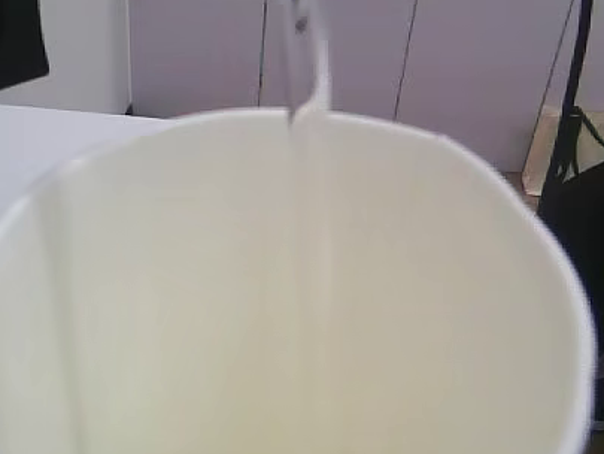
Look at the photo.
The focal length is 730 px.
**Give me the depth of the paper cup seen at (x=278, y=371).
(1) 14.2 cm (2) 30.4 cm**
(1) 14.2 cm

**Depth-wise, which is further back, the spot at pixel (x=208, y=64) or the spot at pixel (x=257, y=220)?
(1) the spot at pixel (x=208, y=64) (2) the spot at pixel (x=257, y=220)**
(1) the spot at pixel (x=208, y=64)

**Tell me the distance between the camera and the spot at pixel (x=258, y=69).
(1) 193.1 cm (2) 128.4 cm**
(1) 193.1 cm

